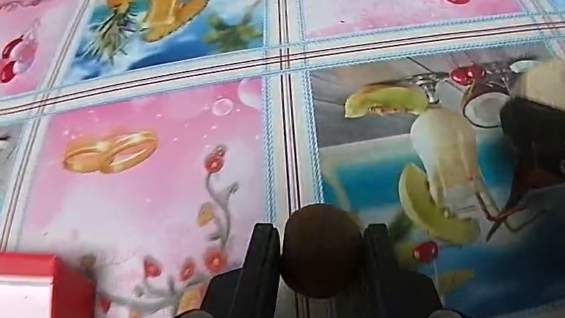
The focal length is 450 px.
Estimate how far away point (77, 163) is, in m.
0.19
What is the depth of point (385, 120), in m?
0.19
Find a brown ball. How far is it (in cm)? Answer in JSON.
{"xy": [323, 237], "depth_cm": 11.1}
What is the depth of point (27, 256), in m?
0.13
